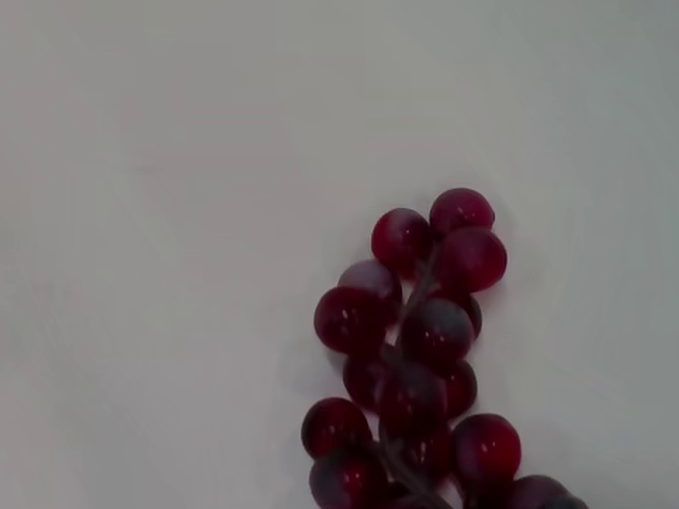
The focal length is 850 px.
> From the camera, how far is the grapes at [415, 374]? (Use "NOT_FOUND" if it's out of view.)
Depth: 20.2 cm.
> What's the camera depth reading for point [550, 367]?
About 22.5 cm.
